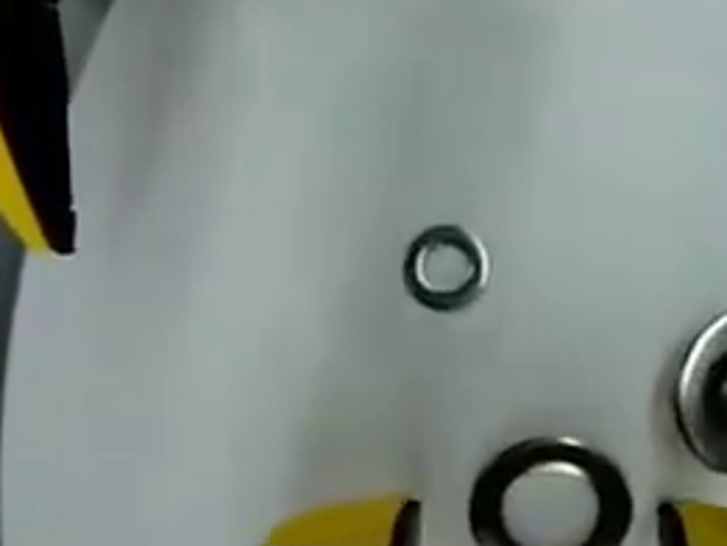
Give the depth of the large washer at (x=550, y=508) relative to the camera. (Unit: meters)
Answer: 0.118
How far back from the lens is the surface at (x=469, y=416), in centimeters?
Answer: 12.6
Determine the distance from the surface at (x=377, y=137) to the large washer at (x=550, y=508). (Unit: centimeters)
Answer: 9.5
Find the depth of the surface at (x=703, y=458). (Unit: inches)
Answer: 3.9
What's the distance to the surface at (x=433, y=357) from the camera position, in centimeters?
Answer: 13.0
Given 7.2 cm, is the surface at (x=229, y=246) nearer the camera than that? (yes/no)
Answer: No.
